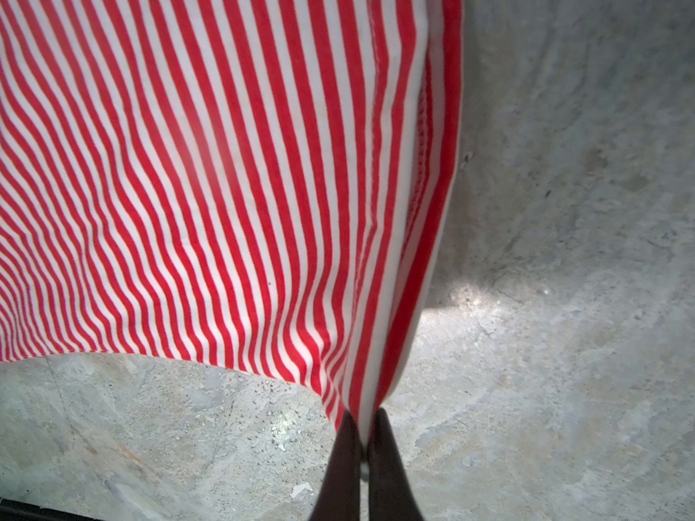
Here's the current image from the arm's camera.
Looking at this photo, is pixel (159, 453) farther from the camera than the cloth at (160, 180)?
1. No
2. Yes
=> 2
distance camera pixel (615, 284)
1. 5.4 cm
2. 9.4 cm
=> 2
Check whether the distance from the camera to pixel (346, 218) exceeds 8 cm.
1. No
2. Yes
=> 2
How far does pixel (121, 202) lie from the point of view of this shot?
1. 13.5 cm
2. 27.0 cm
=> 1
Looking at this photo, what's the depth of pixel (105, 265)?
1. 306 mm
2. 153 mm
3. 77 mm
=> 2
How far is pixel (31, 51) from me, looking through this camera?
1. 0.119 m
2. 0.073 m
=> 1
